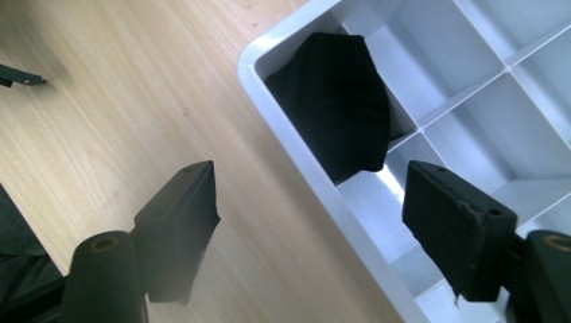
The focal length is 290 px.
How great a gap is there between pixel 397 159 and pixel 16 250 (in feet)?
1.395

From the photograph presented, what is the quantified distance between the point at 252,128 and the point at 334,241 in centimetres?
10.3

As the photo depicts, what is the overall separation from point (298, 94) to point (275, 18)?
9.6 cm

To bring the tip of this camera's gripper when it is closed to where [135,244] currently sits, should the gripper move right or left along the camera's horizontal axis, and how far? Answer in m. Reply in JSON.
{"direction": "left", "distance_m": 0.042}

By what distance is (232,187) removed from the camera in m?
0.219

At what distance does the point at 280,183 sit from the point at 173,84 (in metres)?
0.112

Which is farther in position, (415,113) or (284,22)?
(415,113)

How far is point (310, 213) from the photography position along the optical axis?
0.709 ft

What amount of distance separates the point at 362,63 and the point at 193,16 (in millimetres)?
146

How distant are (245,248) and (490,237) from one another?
0.578 feet

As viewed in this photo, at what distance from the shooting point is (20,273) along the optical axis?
33.3 cm

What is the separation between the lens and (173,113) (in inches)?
8.79

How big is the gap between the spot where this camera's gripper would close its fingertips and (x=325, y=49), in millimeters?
74

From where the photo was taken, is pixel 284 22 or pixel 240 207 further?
pixel 240 207

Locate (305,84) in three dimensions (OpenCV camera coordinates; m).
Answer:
(0.011, -0.042, 0.158)

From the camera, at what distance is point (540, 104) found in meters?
0.213

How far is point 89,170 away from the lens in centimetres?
22.4

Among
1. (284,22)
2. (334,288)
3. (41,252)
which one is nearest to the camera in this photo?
(284,22)

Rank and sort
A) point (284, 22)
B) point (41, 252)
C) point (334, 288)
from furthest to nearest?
1. point (41, 252)
2. point (334, 288)
3. point (284, 22)

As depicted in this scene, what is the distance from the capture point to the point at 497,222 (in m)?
0.064

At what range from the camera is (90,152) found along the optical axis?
0.225 metres

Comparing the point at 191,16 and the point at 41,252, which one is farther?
the point at 41,252

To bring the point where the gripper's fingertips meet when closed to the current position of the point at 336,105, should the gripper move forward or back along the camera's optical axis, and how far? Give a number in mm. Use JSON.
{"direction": "forward", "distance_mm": 48}

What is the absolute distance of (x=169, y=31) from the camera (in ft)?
0.740

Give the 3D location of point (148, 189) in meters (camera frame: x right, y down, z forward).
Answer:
(-0.103, 0.021, 0.222)

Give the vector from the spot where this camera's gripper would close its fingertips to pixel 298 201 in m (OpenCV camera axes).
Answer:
(0.001, 0.023, 0.104)

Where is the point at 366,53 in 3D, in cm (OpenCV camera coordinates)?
(4.3, -5.7, 15.4)
